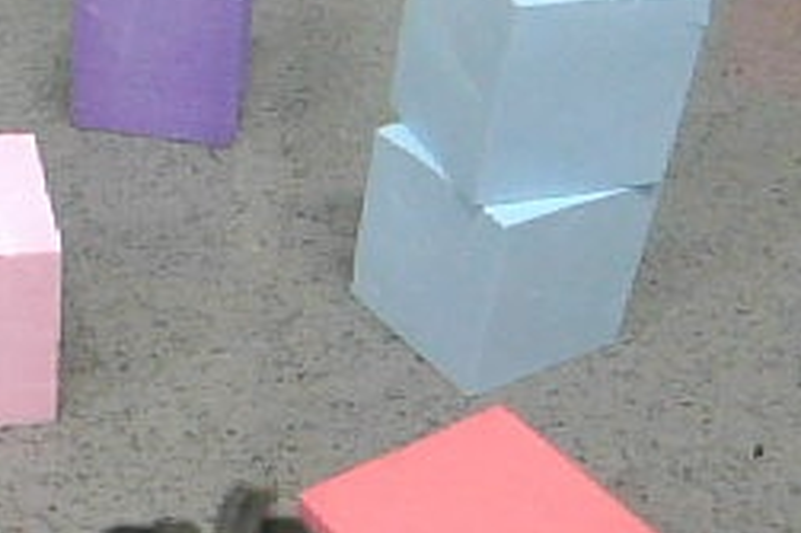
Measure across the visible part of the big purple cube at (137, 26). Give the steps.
Actual size: about 6.3 cm
Edges: (74, 20), (252, 37)
Size in the image = sqrt((252 - 74)^2 + (37 - 20)^2) = 179 px
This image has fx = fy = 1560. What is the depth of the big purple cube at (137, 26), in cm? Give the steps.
Depth = focal length * actual size / size in the image = 1560 * 6.3 / 179 = 54.9 cm
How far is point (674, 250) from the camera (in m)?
0.531
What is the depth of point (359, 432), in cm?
44.4
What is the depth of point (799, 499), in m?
0.434
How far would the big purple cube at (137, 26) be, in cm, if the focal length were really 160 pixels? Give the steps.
Depth = focal length * actual size / size in the image = 160 * 6.3 / 179 = 5.6 cm
